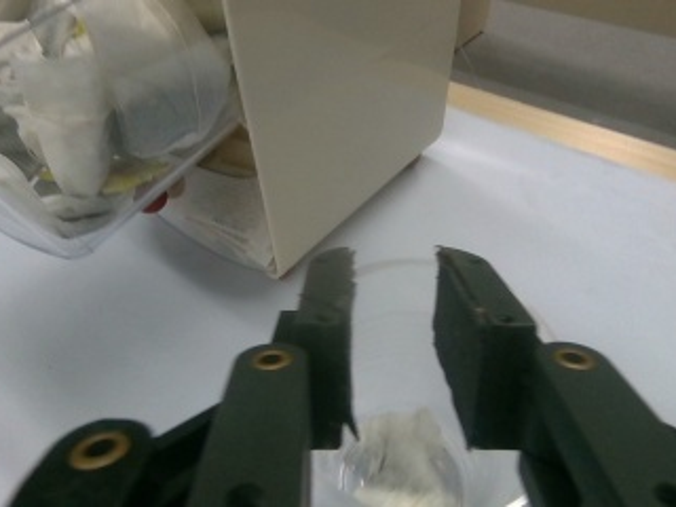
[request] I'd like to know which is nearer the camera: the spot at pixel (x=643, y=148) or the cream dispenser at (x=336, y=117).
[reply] The cream dispenser at (x=336, y=117).
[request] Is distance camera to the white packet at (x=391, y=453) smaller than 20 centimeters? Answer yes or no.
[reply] Yes.
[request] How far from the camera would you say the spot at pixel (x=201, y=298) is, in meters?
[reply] 0.245 meters.
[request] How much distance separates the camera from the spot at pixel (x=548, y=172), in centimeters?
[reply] 30.9 centimeters.
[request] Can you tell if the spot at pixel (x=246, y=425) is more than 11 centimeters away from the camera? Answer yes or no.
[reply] No.
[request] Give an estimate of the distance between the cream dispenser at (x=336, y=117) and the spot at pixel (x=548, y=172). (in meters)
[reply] 0.179 meters.
